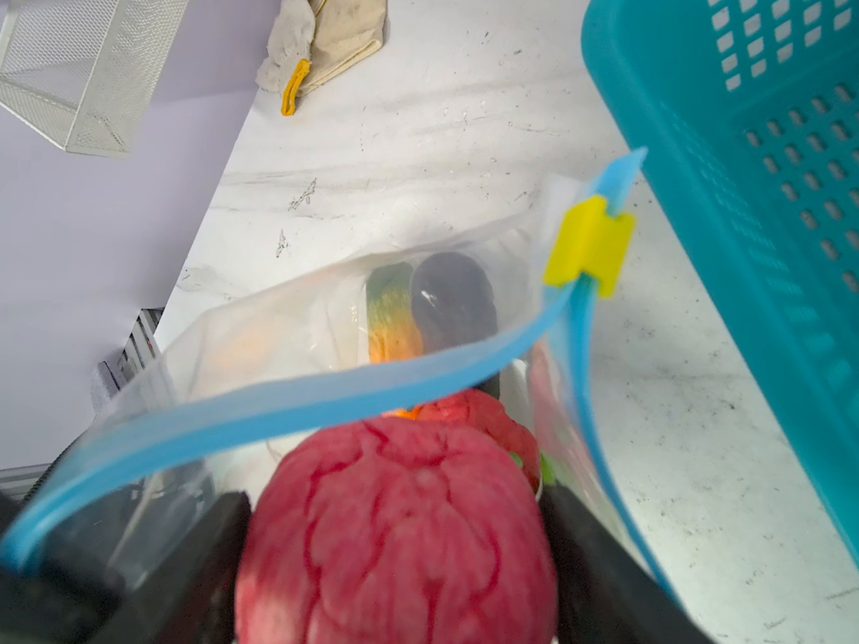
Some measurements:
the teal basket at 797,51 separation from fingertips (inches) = 10.4
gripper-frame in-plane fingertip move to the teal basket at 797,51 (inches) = right by 7.7, then up by 3.2
